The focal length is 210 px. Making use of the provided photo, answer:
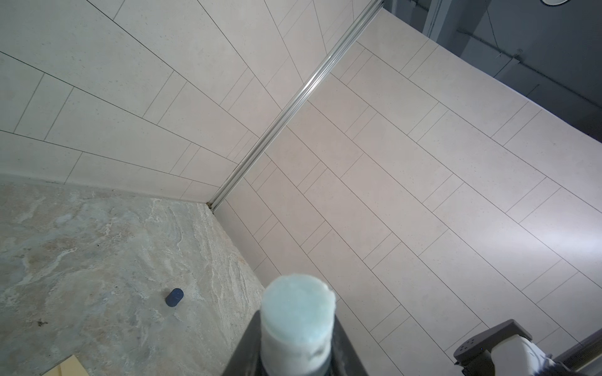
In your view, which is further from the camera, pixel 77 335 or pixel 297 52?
pixel 297 52

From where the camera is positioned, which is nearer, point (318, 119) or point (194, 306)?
point (194, 306)

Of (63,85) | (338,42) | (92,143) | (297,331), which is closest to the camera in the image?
(297,331)

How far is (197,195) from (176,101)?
0.37 m

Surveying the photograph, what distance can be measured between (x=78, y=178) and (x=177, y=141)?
0.765 feet

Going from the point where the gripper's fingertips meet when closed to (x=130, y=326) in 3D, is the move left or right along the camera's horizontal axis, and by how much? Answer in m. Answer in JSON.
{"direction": "left", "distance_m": 0.273}

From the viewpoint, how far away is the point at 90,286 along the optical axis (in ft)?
1.17

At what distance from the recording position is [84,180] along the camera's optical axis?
50.7 cm

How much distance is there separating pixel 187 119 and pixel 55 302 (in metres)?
0.45

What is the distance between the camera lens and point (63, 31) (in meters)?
0.34

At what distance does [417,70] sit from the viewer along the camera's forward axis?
2.282 ft

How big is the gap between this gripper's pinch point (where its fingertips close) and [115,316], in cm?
41.3

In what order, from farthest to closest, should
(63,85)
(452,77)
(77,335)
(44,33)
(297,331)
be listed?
(452,77), (63,85), (44,33), (77,335), (297,331)

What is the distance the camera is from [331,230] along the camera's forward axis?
0.74 m

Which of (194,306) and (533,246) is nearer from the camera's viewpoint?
(194,306)

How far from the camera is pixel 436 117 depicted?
0.67 m

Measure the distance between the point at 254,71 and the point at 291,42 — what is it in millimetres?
145

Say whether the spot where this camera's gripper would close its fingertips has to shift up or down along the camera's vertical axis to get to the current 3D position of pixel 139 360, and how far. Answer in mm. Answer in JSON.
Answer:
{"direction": "down", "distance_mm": 188}

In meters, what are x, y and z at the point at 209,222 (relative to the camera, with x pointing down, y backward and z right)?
(0.077, -0.768, -0.296)

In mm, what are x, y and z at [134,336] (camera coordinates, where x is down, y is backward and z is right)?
(214, -353, -263)

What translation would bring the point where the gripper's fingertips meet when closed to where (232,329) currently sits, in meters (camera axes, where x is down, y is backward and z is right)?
(0.240, -0.414, -0.140)

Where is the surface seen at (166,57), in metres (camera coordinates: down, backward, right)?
(-0.287, -0.452, -0.268)

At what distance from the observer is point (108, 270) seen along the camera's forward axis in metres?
0.40

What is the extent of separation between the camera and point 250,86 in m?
0.64

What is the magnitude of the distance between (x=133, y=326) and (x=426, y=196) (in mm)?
781

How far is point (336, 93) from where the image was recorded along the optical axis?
0.78m

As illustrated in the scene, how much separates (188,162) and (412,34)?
0.85 m
